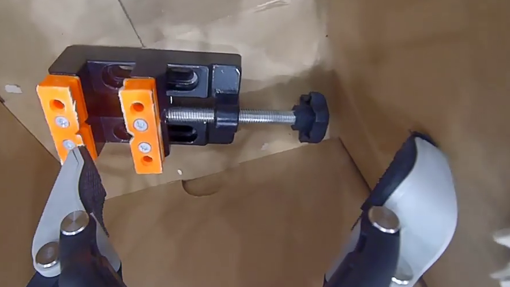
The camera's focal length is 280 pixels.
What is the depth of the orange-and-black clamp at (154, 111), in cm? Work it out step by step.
True size ~ 15.7 cm
Endpoints: (42, 104), (328, 122)
Size in the image = sqrt((328 - 42)**2 + (122 - 104)**2) = 287 px
Distance = focal length * true size / size in the image = 280 * 15.7 / 287 = 15.3 cm
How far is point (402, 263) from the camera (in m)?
0.080
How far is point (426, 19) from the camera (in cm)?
7.7
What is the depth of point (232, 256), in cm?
17.3
